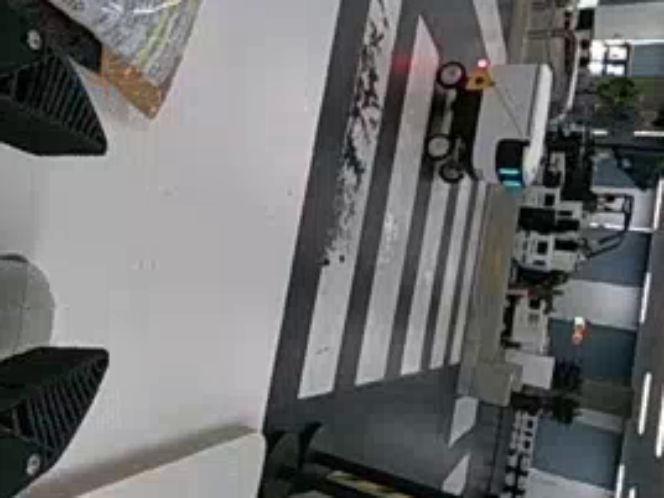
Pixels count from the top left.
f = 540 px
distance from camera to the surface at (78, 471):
1.1 ft
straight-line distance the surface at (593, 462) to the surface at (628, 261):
15.8 ft
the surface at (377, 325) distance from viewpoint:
10.9 ft
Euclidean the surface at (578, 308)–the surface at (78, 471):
48.4 ft
